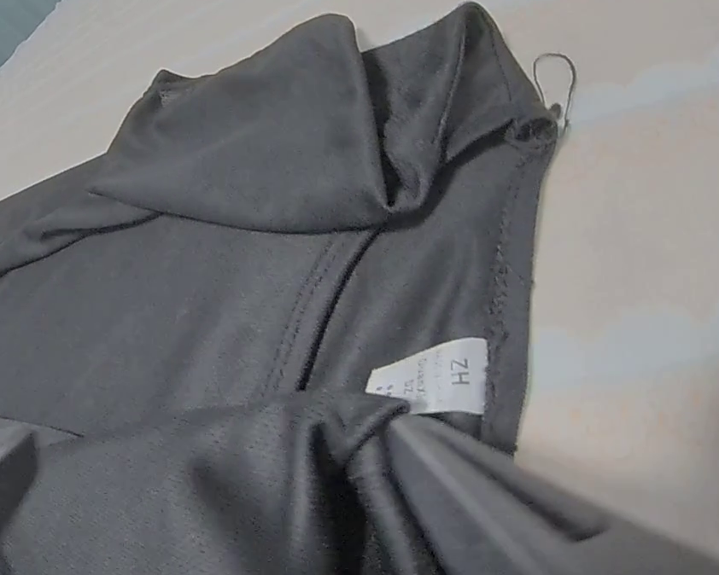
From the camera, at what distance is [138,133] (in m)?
0.201

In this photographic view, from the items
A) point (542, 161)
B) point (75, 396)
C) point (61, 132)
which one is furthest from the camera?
point (61, 132)

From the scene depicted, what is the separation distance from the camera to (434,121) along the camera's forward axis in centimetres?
14.1

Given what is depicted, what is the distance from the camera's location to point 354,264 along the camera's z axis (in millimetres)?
141

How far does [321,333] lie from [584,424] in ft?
0.241

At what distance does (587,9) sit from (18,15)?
7.692ft

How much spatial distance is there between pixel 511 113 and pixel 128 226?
175mm

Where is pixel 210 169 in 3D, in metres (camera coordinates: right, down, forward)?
(-0.063, -0.051, 0.181)

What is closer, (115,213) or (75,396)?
(75,396)

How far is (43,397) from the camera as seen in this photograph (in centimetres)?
16.3

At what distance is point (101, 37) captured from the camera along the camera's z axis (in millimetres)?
459

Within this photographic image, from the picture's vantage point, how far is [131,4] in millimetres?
476

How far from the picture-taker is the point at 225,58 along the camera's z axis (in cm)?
25.2

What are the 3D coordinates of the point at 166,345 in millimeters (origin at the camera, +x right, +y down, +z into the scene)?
(-68, 23, 151)

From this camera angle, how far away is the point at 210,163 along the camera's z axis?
182mm

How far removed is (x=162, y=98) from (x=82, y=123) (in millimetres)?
183

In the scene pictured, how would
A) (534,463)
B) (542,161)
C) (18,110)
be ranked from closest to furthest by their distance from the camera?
(534,463) → (542,161) → (18,110)

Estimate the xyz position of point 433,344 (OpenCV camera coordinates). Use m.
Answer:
(0.020, 0.015, 0.124)

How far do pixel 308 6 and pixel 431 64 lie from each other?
138mm

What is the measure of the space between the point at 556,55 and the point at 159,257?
17.8 centimetres

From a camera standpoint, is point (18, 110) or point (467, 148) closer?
point (467, 148)

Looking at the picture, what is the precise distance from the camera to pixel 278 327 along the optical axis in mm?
139

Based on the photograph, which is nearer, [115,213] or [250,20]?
[115,213]
